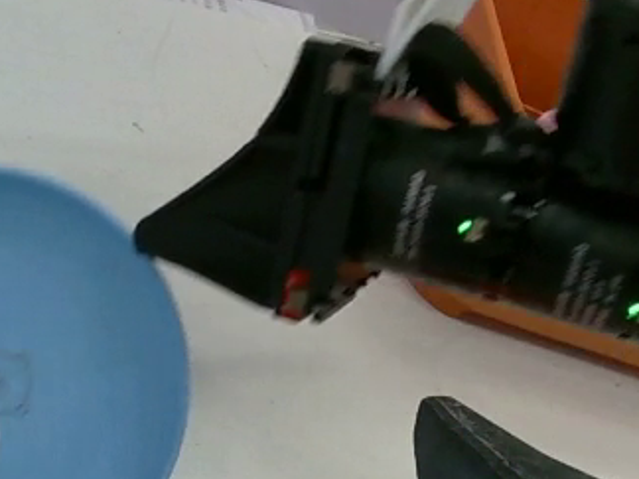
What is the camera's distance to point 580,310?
26.2 centimetres

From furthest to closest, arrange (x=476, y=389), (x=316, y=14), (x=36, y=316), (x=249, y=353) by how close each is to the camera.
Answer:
(x=316, y=14) → (x=476, y=389) → (x=249, y=353) → (x=36, y=316)

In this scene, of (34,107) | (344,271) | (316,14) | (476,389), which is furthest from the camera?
(316,14)

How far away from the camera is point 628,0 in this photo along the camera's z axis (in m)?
0.212

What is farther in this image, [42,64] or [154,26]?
[154,26]

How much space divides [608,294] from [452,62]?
9.3 centimetres

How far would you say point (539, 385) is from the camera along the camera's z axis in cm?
63.3

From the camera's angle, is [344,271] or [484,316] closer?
[344,271]

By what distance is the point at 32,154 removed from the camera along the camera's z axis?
1.719ft

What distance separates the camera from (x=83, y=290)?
353 millimetres

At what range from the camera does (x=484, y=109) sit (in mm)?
295

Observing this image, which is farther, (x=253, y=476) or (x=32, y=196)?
(x=253, y=476)

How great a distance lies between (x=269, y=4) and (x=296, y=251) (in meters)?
0.580

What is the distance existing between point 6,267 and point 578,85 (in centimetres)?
25.7

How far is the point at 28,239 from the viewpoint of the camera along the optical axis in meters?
0.356

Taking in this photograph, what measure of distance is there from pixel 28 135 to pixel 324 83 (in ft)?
1.089

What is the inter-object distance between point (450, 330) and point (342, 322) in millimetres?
101

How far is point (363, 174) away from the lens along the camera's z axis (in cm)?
27.3

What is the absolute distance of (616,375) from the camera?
27.21 inches

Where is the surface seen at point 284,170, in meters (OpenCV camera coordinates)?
(-0.013, -0.025, 0.295)

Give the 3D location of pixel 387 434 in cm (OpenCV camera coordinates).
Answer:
(4.6, 13.3, 52.4)

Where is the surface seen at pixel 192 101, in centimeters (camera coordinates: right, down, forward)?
(-10.5, -11.2, 64.0)

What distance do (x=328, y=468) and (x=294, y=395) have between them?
0.053 metres
